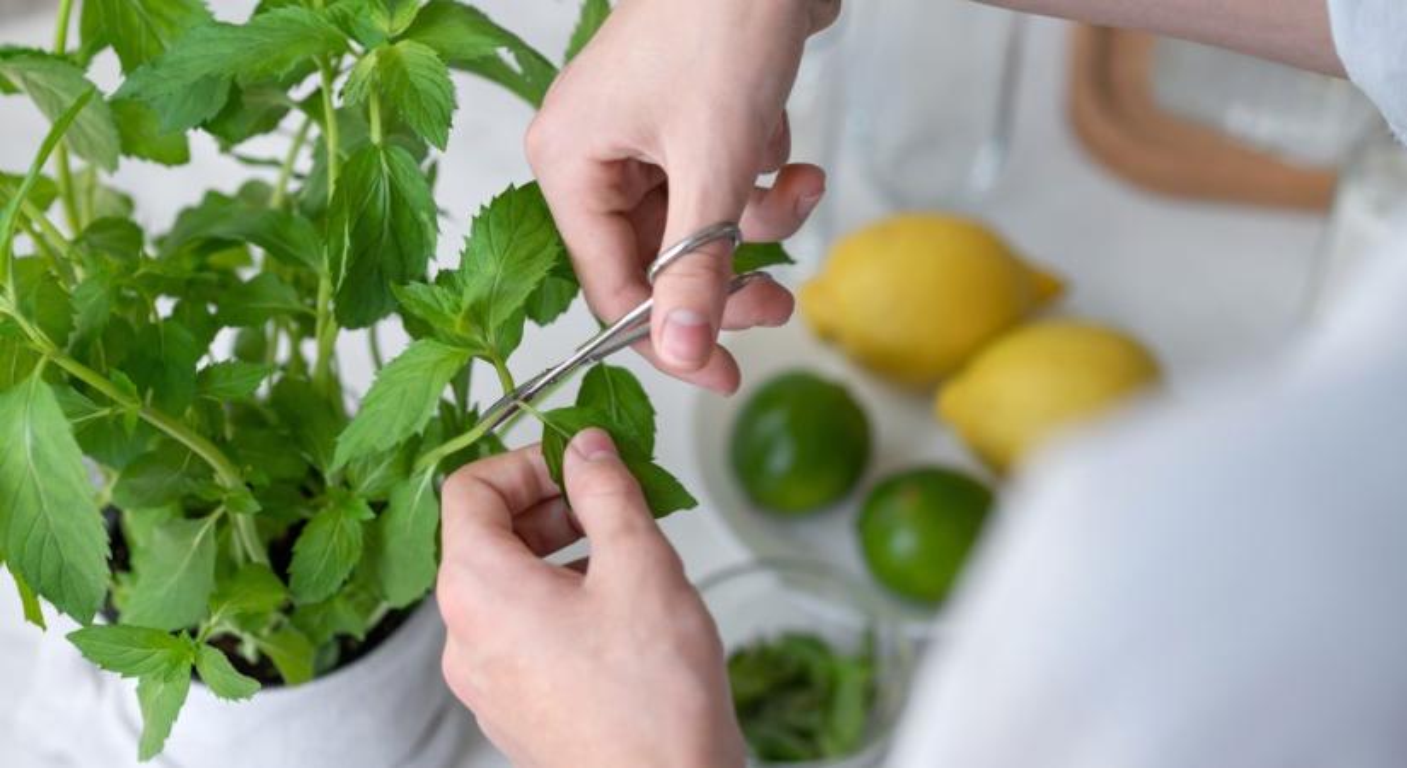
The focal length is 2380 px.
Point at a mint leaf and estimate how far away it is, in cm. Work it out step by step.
Location: (227, 62)
Edges: (120, 96), (331, 23)
Size in pixels = √((331 - 120)² + (96 - 23)²) = 223 px
Actual size ≈ 5.7 cm
Depth = focal length × actual size / size in pixels = 2380 × 5.7 / 223 = 60.8 cm
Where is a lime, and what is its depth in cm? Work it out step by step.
Location: (800, 442)
Edges: (752, 500), (845, 388)
Size in pixels = √((845 - 752)² + (500 - 388)²) = 146 px
Actual size ≈ 5.4 cm
Depth = focal length × actual size / size in pixels = 2380 × 5.4 / 146 = 88.0 cm
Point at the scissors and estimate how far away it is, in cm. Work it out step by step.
Location: (619, 328)
Edges: (490, 424), (739, 232)
Size in pixels = √((739 - 490)² + (424 - 232)²) = 314 px
Actual size ≈ 8.4 cm
Depth = focal length × actual size / size in pixels = 2380 × 8.4 / 314 = 63.7 cm
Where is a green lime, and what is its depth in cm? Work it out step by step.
Location: (921, 529)
Edges: (884, 584), (961, 473)
Size in pixels = √((961 - 884)² + (584 - 473)²) = 135 px
Actual size ≈ 4.8 cm
Depth = focal length × actual size / size in pixels = 2380 × 4.8 / 135 = 84.6 cm
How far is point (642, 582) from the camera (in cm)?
59.5
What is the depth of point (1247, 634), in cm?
45.6
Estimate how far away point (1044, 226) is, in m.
1.019
